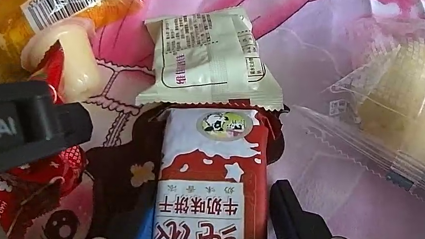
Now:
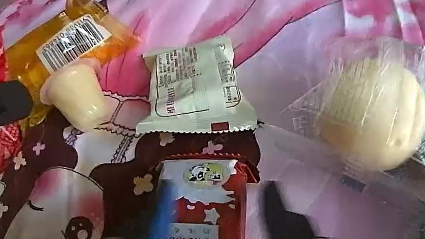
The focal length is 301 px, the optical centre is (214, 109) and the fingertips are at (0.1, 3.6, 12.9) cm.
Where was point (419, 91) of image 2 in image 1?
out of view
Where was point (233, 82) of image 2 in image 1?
[256, 53]
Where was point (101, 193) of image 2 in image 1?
[91, 183]
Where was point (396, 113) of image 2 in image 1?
out of view
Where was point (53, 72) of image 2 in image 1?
[38, 30]
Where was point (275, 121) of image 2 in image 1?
[307, 104]
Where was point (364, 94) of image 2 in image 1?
[422, 78]
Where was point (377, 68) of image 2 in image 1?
out of view
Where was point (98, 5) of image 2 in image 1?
out of view
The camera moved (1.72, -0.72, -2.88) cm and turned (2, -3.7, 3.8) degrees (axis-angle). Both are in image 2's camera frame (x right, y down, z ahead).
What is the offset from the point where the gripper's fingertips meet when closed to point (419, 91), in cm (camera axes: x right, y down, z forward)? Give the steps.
In image 1: out of view, so can't triangulate
Estimated depth ~ 12.0 cm
Right of the camera ~ 9.9 cm
Down from the camera ~ -0.9 cm
From the fingertips = (right, down, depth) - fingertips = (9.9, -0.9, 12.0) - (0.1, 3.6, 12.9) = (9.8, -4.5, -0.9) cm
Would the fingertips close on that exact spot? no
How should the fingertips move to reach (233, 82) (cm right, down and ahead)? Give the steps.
In image 1: (256, 53)
Lens distortion: small
With the camera's turn undone = (256, 53) rotated by (-2, 3.7, -3.8) degrees = (272, 60)
Disparity in x = 272 - 233 = 39 px
Pixels from centre = 272 - 214 = 58 px
Depth = (focal length * move right - pixels from centre * move ahead) / disparity = (301 * 1.72 - 58 * (-2.88)) / 39 = (517.72 - (-167.04)) / 39 = 684.76 / 39 = 17.6 cm
Right of the camera = (x - centre x) * depth / focal length = (233 - 214) * 17.6 / 301 = 1.1 cm
Down from the camera = (y - centre y) * depth / focal length = (82 - 109) * 17.6 / 301 = -1.6 cm
From the fingertips = (right, down, depth) - fingertips = (1.1, -1.6, 17.6) - (0.1, 3.6, 12.9) = (1.0, -5.2, 4.7) cm
Would the fingertips close on that exact spot? no
